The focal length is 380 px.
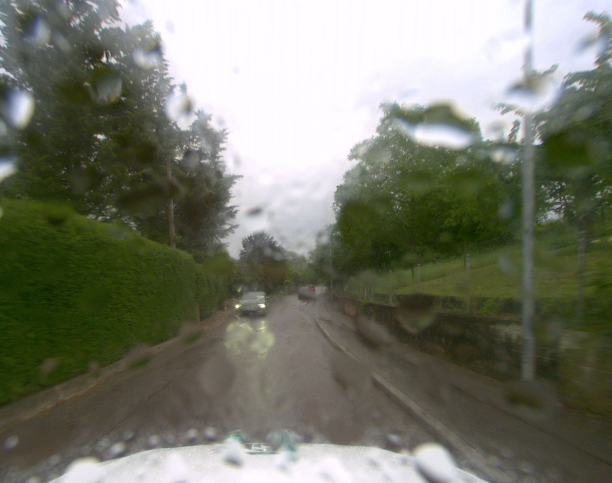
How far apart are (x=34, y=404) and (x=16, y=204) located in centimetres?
265

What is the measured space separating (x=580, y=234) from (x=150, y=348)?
846cm

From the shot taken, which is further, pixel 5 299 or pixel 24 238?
pixel 24 238

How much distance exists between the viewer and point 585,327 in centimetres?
474

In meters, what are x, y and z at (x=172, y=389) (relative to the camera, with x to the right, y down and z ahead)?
(-2.22, 2.41, 5.87)

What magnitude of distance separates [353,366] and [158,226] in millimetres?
15148

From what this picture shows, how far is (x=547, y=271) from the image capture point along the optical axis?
9.28m

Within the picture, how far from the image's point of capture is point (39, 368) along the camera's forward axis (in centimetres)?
457

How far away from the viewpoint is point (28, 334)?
14.5 feet

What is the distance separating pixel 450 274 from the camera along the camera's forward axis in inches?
627

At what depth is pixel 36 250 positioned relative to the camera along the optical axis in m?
4.63

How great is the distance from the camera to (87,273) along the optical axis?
5.84 m

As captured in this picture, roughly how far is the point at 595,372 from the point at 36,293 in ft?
21.9

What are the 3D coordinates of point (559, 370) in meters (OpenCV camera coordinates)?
(3.03, 1.58, 4.95)

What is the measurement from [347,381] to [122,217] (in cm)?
1522

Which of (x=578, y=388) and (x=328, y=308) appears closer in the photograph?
(x=578, y=388)

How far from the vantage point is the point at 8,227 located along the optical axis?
411 centimetres

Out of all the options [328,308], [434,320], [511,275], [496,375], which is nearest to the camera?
[496,375]

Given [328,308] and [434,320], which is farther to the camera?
[328,308]

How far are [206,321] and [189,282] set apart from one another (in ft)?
11.6

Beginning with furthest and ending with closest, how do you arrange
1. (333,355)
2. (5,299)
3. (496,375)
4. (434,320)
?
1. (333,355)
2. (434,320)
3. (496,375)
4. (5,299)

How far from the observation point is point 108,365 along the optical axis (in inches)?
261

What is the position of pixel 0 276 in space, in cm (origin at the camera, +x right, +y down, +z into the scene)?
(-352, 38, 399)
